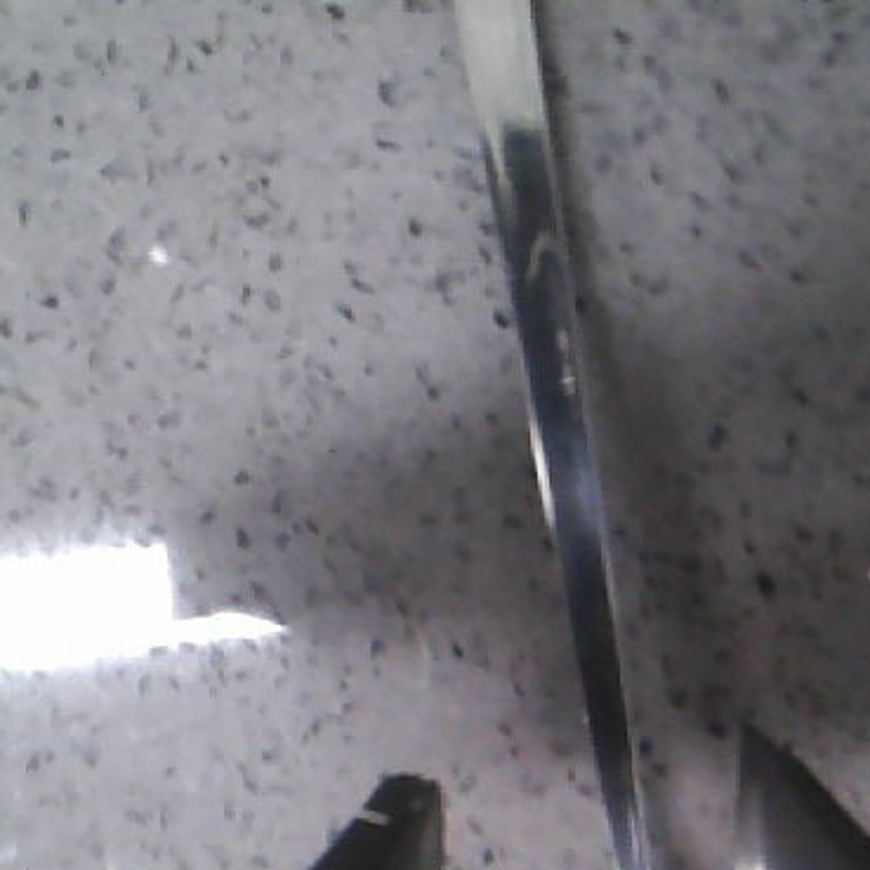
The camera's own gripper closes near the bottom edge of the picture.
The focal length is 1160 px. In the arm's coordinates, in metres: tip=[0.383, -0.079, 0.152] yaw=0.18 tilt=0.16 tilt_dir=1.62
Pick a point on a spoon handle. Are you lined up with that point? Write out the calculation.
Spoon handle: pixel (501, 48)
Going straight down, the gripper lands at: (595, 719)
Gap right in the picture ≈ -0.009 m
Gap up in the picture ≈ 0.084 m
Picture right, in the arm's axes = (cos(yaw), sin(yaw)) = (cos(0.18), sin(0.18)) = (0.984, 0.179)
Picture up, in the arm's axes = (-sin(yaw), cos(yaw)) = (-0.179, 0.984)
Move = gap right · picture right + gap up · picture up = -0.009 · (0.984, 0.179) + 0.084 · (-0.179, 0.984) = (-0.024, 0.081) m
New position = tip + move = (0.383, -0.079) + (-0.024, 0.081) = (0.359, 0.002) m
Length of the move = √((-0.024)² + 0.081²) = 0.084 m
Lined up (within 0.02 m)? 0.084 ≥ 0.02, so no
